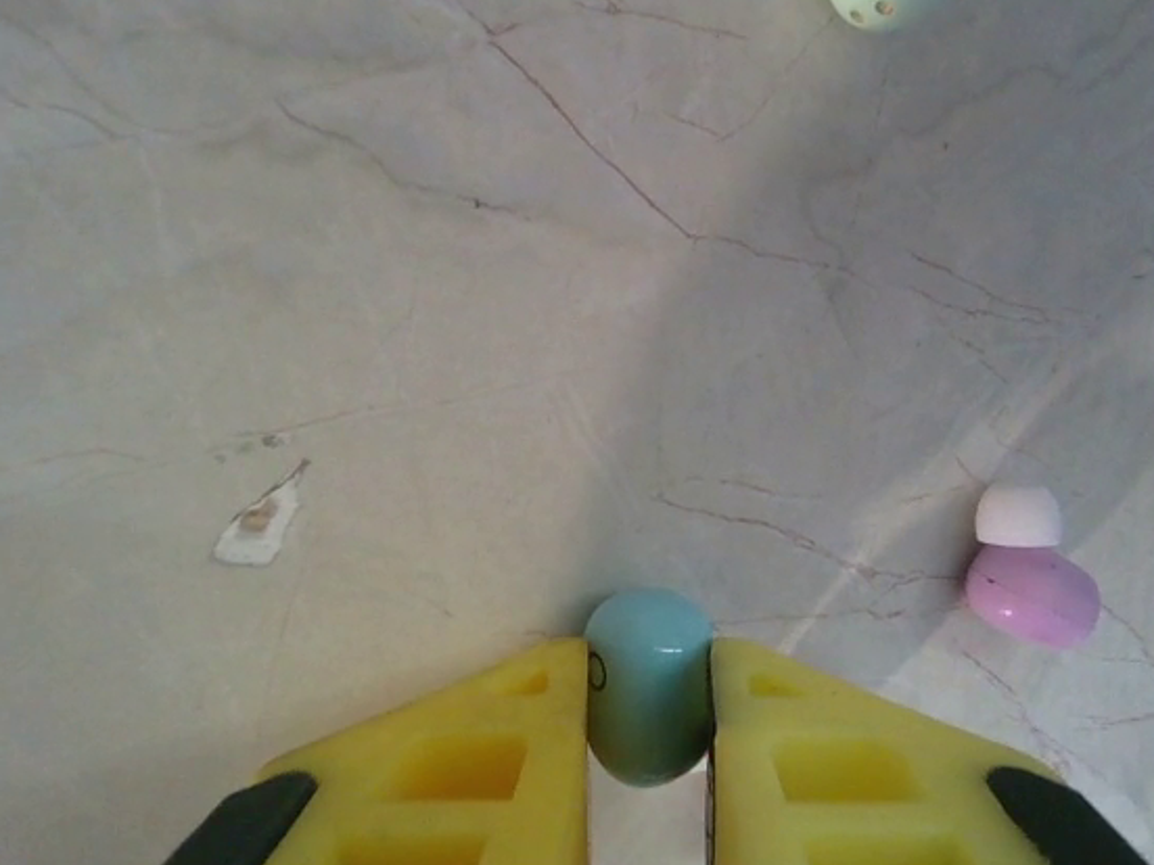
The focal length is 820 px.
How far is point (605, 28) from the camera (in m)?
0.09
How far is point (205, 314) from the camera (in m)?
0.07
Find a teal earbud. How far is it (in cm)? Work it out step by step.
Pixel: (647, 650)
Edge pixels: (649, 590), (649, 786)
Apparent size = 786 − 590 = 196 px
Actual size ≈ 2.1 cm
Distance = focal length × actual size / apparent size = 820 × 2.1 / 196 = 8.8 cm
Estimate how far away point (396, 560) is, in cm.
8.5
